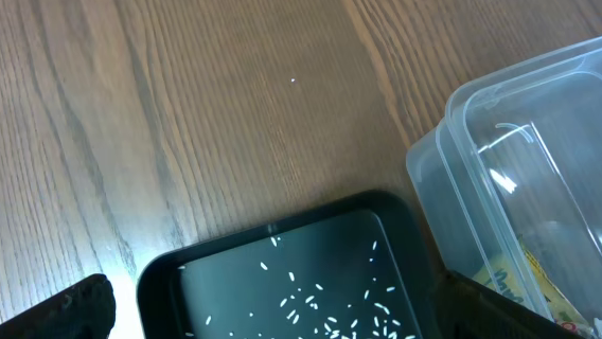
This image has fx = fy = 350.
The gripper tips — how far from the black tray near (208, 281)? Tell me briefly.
175 millimeters, roughly.
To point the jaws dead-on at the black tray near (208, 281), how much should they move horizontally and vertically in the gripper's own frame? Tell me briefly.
Go 46 millimeters left and 115 millimeters down.
